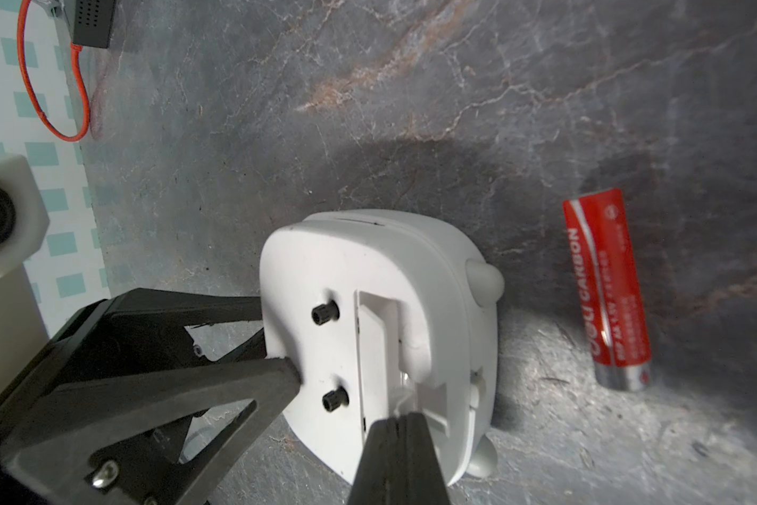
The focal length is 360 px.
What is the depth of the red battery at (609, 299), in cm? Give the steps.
True span ≈ 4.7 cm
Endpoints: (590, 194), (627, 390)
Span in the image = √((627 − 590)² + (390 − 194)²) = 199 px
Distance = focal length × true span / span in the image = 360 × 4.7 / 199 = 8.5 cm
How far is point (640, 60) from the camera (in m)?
0.086
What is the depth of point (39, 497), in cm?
11.5
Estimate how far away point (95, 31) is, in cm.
31.1
